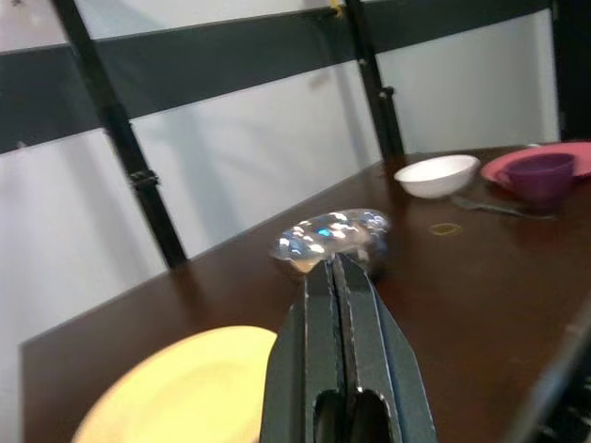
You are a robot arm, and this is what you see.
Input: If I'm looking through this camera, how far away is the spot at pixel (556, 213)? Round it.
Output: 20 inches.
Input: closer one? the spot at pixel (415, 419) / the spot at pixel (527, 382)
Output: The spot at pixel (415, 419).
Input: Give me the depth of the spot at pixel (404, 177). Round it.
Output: 31 inches.
